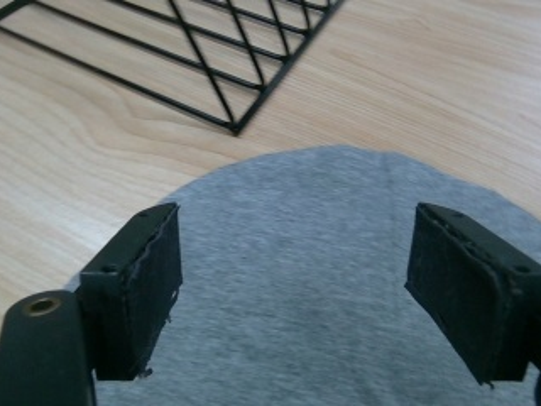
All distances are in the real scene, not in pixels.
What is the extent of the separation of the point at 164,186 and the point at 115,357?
0.384 ft

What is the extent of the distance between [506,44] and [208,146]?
210 millimetres

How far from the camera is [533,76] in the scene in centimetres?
22.8

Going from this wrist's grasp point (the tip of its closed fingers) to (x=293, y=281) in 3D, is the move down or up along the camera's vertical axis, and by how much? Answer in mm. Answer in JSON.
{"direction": "down", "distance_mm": 25}

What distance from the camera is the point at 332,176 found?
6.83 inches

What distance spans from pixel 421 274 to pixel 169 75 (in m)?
0.183

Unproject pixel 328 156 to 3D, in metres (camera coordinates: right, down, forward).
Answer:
(0.028, -0.022, 0.177)

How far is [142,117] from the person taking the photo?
0.198 meters

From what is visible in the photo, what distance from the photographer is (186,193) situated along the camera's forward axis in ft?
0.543

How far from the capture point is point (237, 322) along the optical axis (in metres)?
0.139

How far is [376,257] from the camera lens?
6.10 inches

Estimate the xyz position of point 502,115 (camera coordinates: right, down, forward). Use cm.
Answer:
(13.2, -4.9, 20.9)

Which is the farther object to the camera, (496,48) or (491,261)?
(496,48)

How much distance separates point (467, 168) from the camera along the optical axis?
0.189 meters

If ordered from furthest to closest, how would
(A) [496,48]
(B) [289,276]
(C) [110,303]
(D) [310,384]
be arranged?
(A) [496,48], (B) [289,276], (D) [310,384], (C) [110,303]

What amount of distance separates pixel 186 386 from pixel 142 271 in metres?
0.076

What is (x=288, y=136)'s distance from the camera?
195 millimetres

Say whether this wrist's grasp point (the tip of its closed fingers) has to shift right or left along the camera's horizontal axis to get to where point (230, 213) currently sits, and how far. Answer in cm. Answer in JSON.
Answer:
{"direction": "left", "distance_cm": 2.5}

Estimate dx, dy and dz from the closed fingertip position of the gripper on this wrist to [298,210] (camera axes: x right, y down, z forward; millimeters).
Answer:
(5, -3, 53)

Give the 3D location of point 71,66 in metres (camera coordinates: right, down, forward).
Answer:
(-0.119, -0.082, 0.217)

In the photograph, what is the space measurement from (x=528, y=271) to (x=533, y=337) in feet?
0.040

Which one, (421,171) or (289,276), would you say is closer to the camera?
(289,276)

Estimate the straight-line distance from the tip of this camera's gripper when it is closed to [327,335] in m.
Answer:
0.052

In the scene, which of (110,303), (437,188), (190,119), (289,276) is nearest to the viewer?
(110,303)

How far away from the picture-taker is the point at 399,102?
8.35 inches

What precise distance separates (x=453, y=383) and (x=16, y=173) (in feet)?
0.688

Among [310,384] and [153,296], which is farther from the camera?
[310,384]
